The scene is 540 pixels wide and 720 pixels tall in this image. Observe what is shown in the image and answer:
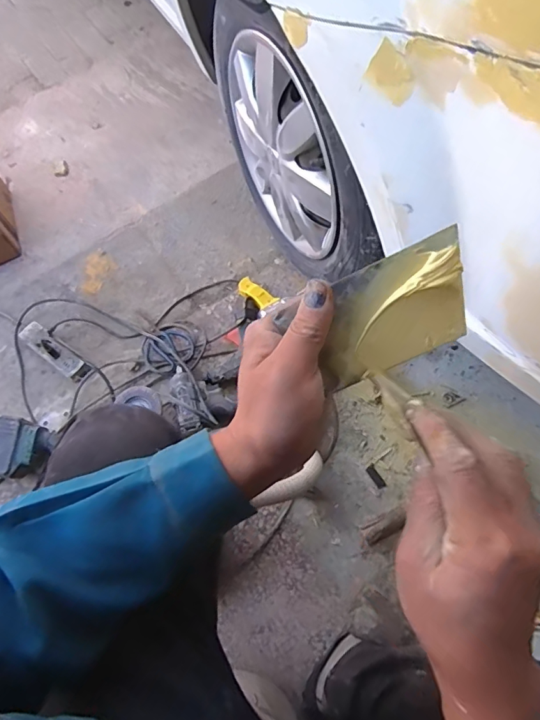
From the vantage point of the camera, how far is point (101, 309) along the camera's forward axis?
1053 millimetres

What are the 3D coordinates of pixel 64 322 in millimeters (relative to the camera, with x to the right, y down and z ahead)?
(-461, -84, 1031)

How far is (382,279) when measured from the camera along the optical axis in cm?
30.9

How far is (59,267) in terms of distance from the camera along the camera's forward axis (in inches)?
43.78

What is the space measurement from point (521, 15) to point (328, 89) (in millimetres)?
212

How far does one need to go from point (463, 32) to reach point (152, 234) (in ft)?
2.946

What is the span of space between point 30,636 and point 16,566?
1.73 inches

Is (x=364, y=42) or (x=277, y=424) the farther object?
(x=364, y=42)

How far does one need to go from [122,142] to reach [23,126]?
1.412ft

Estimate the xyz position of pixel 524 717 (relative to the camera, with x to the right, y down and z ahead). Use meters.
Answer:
(0.142, 0.199, 0.256)

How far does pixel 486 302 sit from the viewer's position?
0.524 m

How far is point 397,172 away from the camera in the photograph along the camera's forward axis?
48.3 cm

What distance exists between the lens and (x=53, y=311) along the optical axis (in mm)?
1056

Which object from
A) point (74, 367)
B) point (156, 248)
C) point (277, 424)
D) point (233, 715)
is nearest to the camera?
point (277, 424)

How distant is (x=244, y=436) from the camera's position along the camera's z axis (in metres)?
0.317

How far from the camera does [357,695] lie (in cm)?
59.7

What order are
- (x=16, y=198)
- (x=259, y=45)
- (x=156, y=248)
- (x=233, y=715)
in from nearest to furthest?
1. (x=233, y=715)
2. (x=259, y=45)
3. (x=156, y=248)
4. (x=16, y=198)

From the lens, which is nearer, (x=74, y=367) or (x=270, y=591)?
(x=270, y=591)

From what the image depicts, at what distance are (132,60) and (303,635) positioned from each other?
1825mm

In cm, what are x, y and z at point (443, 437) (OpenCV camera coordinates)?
(10.4, 4.6, 27.5)

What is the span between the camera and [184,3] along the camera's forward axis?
80.8 cm

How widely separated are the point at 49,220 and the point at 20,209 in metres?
0.117

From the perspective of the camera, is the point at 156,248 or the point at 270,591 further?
the point at 156,248
